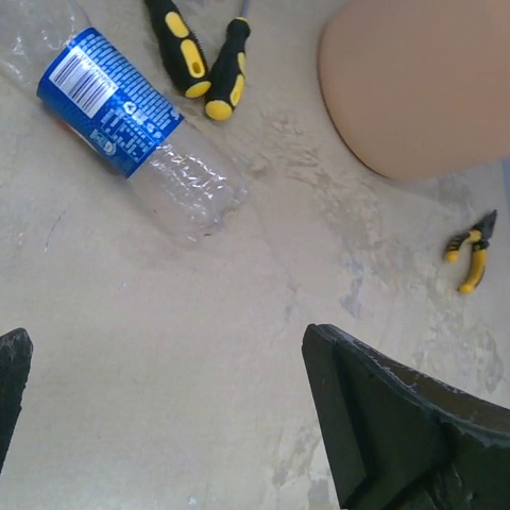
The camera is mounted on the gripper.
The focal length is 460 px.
Is the bottle at (115,89) less than 4 in away from the gripper tips or not? True or false?
Answer: False.
